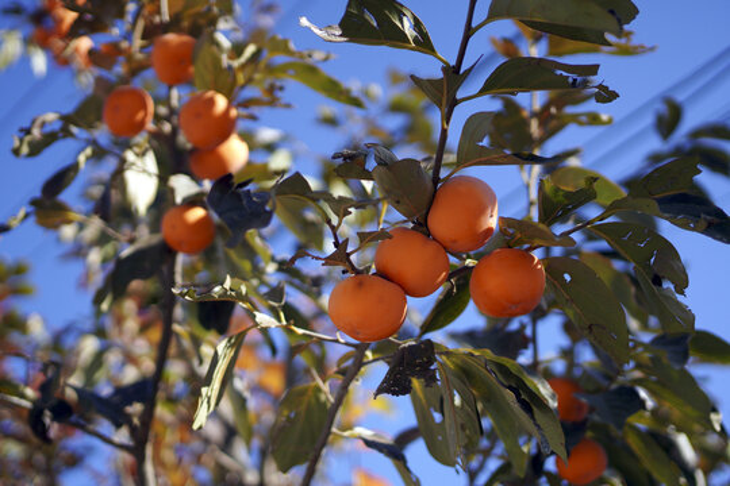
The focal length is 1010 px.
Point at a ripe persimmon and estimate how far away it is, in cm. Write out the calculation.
Pixel: (367, 308)
Edges: (329, 304), (404, 312)
Size in pixels = √((404 − 329)² + (312 − 304)²) = 75 px
True size ≈ 6.6 cm
Distance from the camera = focal length × true size ÷ size in pixels = 1010 × 6.6 ÷ 75 = 88.9 cm
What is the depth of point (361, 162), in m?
0.915
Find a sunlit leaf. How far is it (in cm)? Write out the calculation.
Pixel: (588, 305)
Edges: (552, 257), (627, 358)
Size in pixels = √((627 − 552)² + (358 − 257)²) = 126 px
True size ≈ 11.9 cm
Distance from the camera = focal length × true size ÷ size in pixels = 1010 × 11.9 ÷ 126 = 95.4 cm
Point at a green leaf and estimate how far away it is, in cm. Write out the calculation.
Pixel: (536, 76)
Edges: (471, 96), (596, 72)
Size in pixels = √((596 − 471)² + (96 − 72)²) = 127 px
True size ≈ 11.2 cm
Distance from the camera = focal length × true size ÷ size in pixels = 1010 × 11.2 ÷ 127 = 89.1 cm
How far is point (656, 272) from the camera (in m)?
0.931
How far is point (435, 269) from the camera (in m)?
0.891
